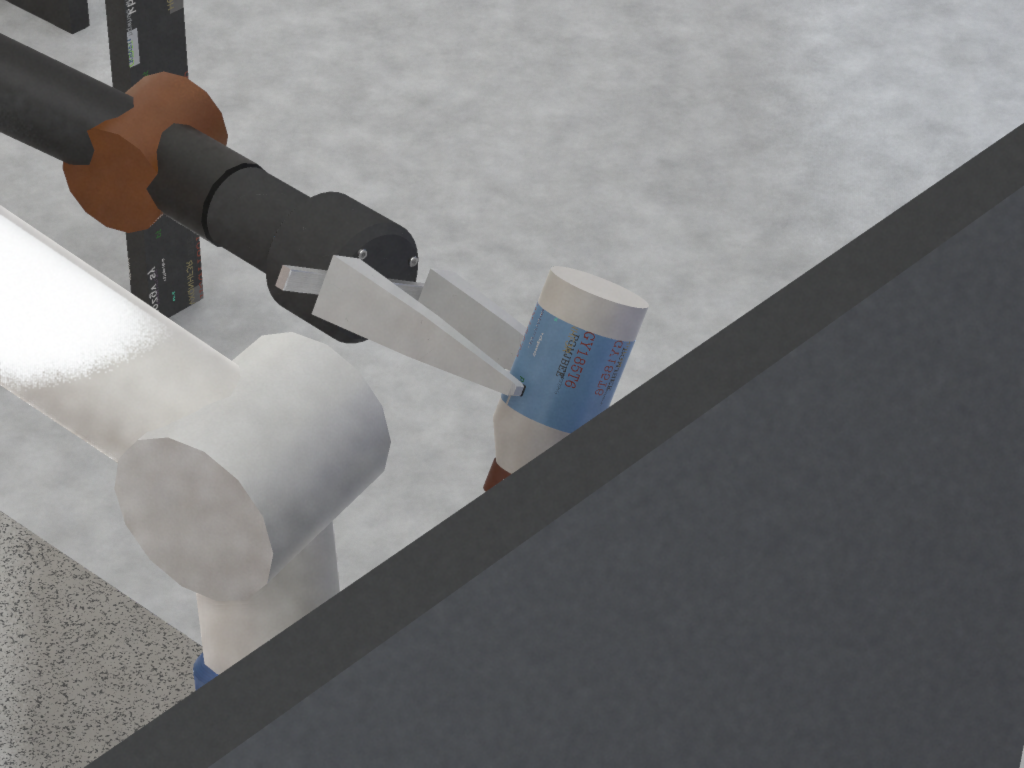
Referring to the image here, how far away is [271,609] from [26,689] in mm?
472

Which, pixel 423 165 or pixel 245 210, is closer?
pixel 245 210

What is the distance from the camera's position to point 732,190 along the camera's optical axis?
3.25m

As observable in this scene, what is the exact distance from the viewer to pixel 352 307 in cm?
109.3

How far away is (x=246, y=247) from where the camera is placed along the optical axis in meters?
1.16

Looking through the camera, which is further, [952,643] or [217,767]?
[952,643]

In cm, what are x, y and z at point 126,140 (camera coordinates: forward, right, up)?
(119.4, -18.1, 11.4)

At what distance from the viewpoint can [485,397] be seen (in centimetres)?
289.0

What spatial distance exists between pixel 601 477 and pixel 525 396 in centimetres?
41.0

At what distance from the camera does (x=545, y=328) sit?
104.7 cm

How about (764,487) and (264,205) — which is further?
(264,205)

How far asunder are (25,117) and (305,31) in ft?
7.91

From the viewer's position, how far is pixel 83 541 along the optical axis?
2675 mm

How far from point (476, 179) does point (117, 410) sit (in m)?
2.42

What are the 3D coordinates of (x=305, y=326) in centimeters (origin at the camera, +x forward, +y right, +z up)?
(299.7, -24.3, 6.8)

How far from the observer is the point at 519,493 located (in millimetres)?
637

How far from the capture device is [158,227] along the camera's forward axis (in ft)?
9.58
